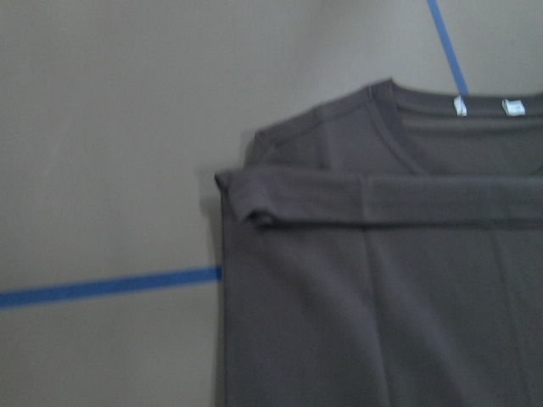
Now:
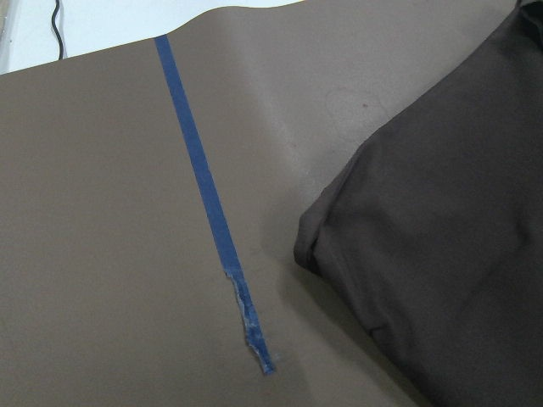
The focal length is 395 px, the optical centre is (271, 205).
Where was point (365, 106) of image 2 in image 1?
out of view
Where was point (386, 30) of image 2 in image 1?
out of view
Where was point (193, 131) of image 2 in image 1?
out of view
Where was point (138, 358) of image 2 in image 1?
out of view
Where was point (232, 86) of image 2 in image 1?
out of view
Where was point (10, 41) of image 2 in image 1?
out of view
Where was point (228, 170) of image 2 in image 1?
out of view
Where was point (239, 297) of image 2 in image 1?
out of view
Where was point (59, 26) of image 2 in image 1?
out of view
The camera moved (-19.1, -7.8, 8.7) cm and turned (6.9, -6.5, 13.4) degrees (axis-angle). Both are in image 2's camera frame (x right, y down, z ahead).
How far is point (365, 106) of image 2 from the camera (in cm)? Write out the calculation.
In image 1: out of view, so can't triangulate
Depth ≈ 27.7 cm
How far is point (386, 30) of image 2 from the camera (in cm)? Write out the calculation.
In image 1: out of view, so can't triangulate
Depth ≈ 30.9 cm
